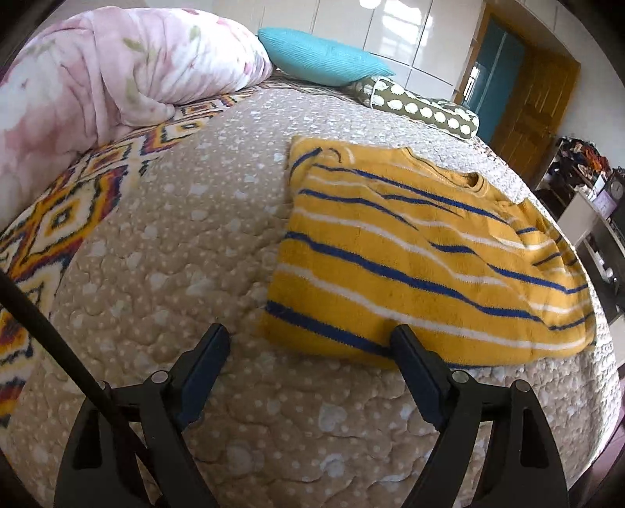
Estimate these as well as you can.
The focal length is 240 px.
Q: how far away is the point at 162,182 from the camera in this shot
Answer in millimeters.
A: Roughly 183 millimetres
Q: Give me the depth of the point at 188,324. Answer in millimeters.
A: Roughly 115 millimetres
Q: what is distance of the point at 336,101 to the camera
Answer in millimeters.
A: Roughly 521 millimetres
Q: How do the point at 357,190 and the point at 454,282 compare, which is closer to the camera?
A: The point at 454,282
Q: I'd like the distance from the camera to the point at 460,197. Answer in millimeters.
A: Roughly 187 millimetres
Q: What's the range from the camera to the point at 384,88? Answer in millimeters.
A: Roughly 522 millimetres
